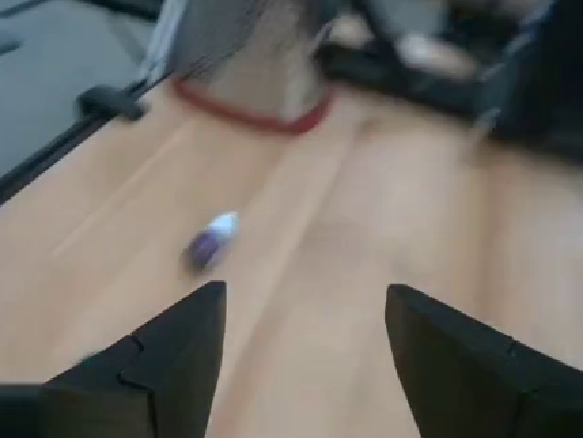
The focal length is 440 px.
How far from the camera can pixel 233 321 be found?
10.25 inches

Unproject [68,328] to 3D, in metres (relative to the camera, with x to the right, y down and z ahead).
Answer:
(-0.125, 0.061, 0.241)

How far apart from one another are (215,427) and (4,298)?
5.66 inches

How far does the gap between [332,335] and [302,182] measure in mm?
137

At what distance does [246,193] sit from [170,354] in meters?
0.276

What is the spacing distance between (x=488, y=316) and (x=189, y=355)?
26.7 cm

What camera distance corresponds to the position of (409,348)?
92mm

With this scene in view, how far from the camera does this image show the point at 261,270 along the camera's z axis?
0.291 m

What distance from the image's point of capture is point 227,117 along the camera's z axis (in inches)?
15.87

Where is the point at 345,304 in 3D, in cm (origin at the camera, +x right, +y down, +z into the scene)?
(3.4, 5.4, 28.3)

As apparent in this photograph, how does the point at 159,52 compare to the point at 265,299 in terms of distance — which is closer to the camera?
the point at 265,299

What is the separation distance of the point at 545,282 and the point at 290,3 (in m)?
0.284

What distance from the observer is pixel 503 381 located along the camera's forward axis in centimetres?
6.2

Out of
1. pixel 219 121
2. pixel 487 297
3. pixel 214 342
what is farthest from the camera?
pixel 219 121

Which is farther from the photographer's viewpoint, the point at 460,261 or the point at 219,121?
the point at 219,121

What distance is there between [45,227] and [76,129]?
0.112 metres

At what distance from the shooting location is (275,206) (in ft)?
1.099

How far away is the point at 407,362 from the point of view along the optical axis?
93 mm

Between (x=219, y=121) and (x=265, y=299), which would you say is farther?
(x=219, y=121)

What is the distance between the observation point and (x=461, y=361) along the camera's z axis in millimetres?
72

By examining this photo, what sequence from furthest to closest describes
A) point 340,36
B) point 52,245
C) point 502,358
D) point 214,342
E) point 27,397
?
point 340,36
point 52,245
point 214,342
point 502,358
point 27,397

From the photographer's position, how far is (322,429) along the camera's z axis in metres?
0.226

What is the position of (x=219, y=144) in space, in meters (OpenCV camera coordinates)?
(-0.062, -0.064, 0.377)
